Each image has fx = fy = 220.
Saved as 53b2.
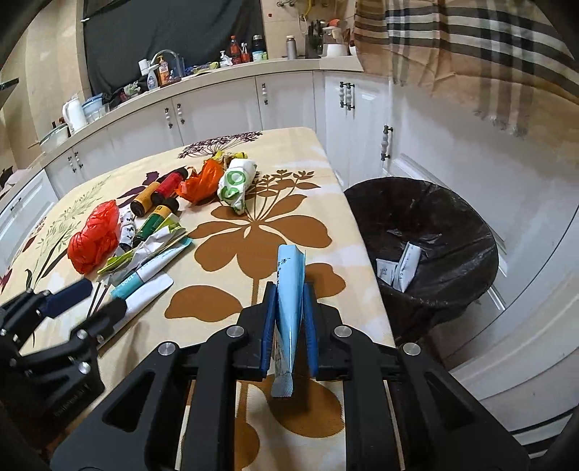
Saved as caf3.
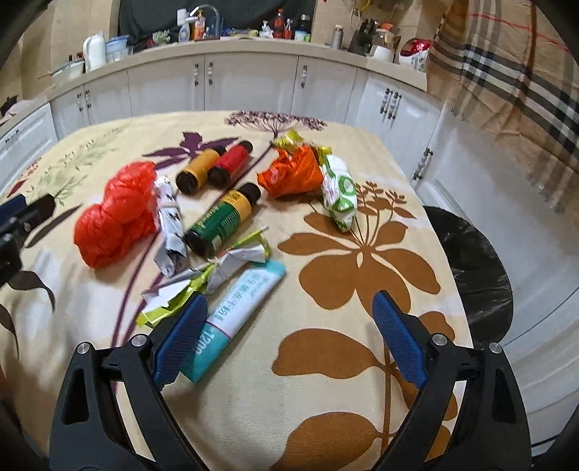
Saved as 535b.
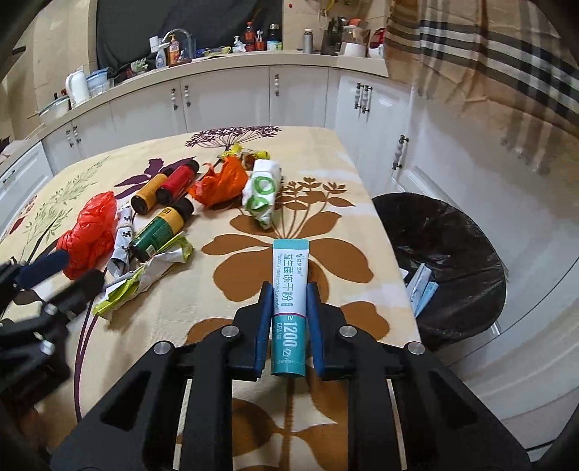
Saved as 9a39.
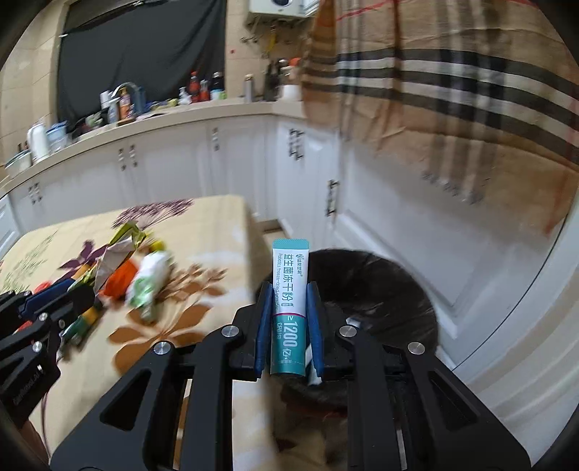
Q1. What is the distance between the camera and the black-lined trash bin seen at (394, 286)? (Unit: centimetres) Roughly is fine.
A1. 35

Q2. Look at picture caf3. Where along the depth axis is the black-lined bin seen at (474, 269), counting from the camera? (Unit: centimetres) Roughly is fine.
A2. 33

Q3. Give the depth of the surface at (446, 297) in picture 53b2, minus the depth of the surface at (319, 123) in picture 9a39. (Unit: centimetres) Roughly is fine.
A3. -26

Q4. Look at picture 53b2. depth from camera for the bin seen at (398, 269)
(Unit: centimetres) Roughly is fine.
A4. 35

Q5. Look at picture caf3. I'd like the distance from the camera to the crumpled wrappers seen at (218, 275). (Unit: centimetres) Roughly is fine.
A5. 12

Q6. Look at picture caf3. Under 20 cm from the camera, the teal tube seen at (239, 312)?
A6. Yep.

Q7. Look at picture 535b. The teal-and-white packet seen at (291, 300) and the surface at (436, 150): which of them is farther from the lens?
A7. surface at (436, 150)

